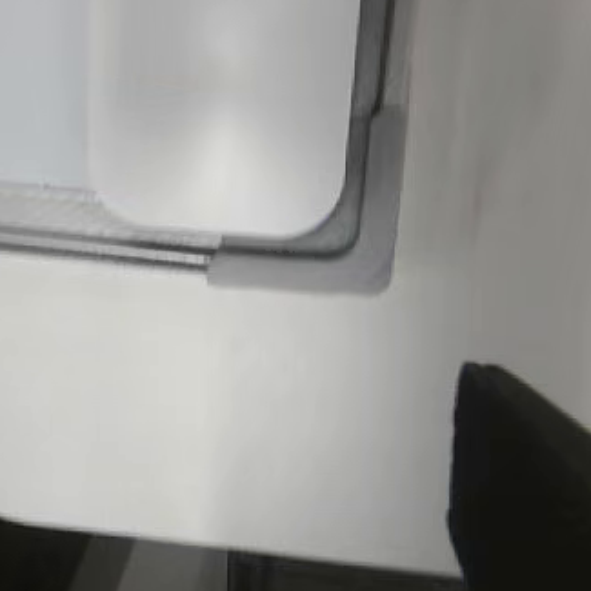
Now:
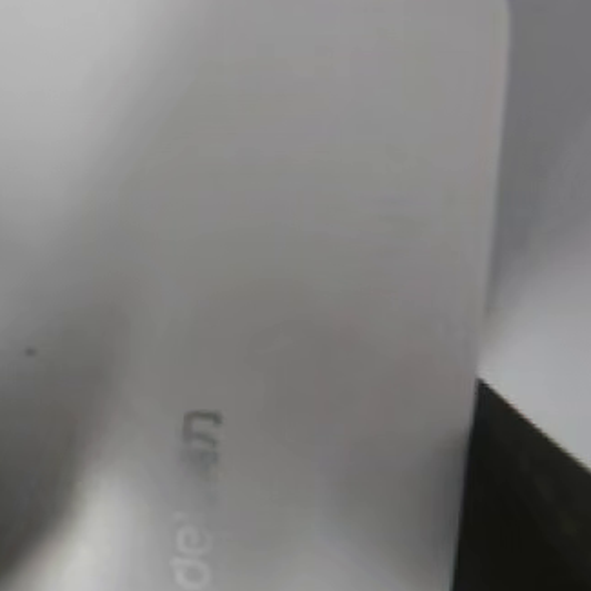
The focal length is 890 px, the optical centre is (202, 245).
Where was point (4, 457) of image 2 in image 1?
out of view
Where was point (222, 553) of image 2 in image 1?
out of view
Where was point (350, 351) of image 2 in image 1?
out of view
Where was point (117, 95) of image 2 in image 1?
out of view
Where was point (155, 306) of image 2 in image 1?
out of view
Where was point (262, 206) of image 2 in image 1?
out of view
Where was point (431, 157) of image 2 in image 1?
out of view
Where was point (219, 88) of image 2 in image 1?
out of view
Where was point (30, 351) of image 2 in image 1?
out of view
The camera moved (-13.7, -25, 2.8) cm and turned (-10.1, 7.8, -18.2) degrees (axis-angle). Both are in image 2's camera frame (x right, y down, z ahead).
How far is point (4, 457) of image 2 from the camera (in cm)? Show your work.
Match in image 1: out of view, so can't triangulate
Estimated depth ≈ 10.0 cm
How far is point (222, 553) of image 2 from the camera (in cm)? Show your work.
Match in image 1: out of view, so can't triangulate
Estimated depth ≈ 10.1 cm
